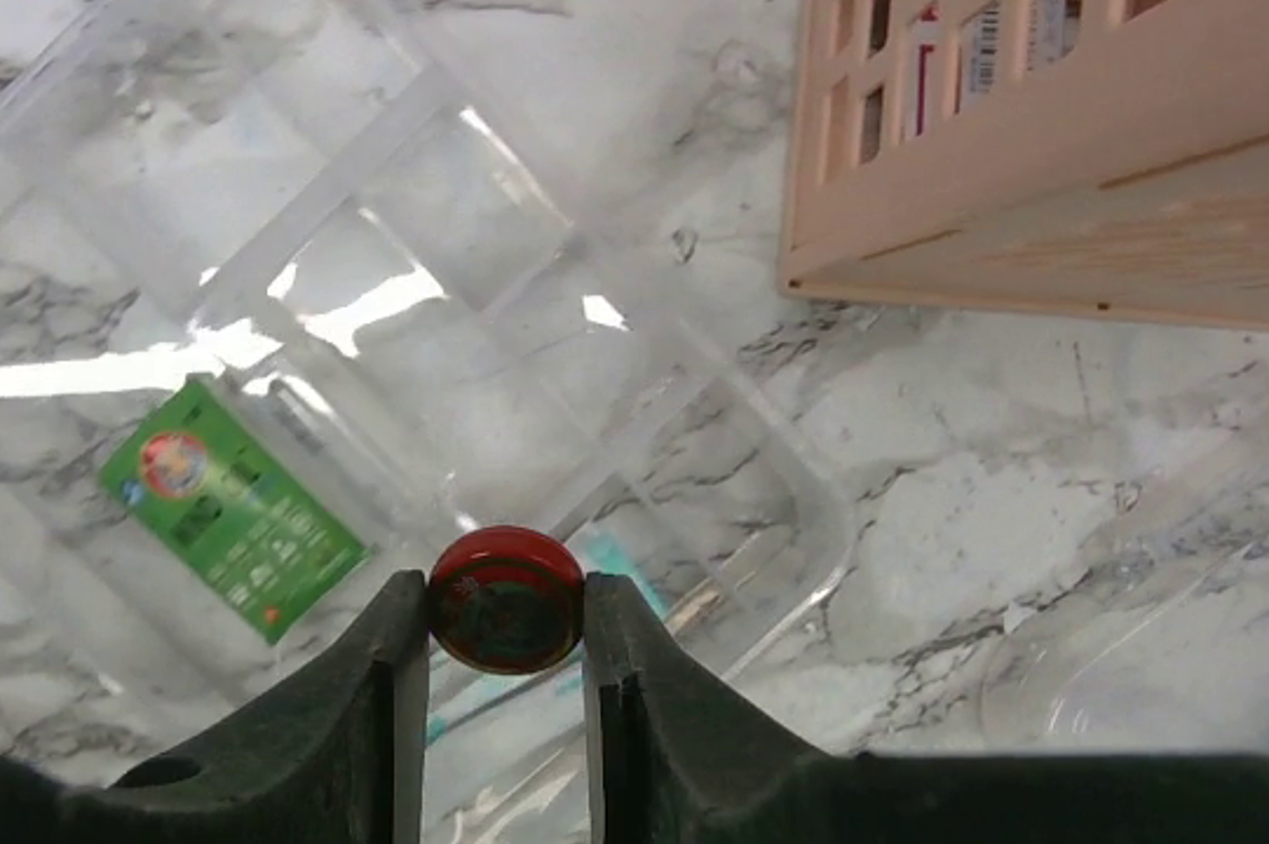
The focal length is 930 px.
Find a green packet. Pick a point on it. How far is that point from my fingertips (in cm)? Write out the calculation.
Where the fingertips would meet: at (510, 591), depth ≈ 14.9 cm
Green packet: at (233, 526), depth ≈ 20.7 cm
Ahead = object depth − fingertip depth = 20.7 − 14.9 = 5.8 cm
Right of the fingertips ≈ -6.5 cm
Down from the fingertips ≈ -0.7 cm
Total distance = √(ahead² + right² + down²) = √(5.8² + (-6.5)² + (-0.7)²) = 8.7 cm
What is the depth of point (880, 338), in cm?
23.4
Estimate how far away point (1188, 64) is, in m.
0.093
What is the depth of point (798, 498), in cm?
23.8
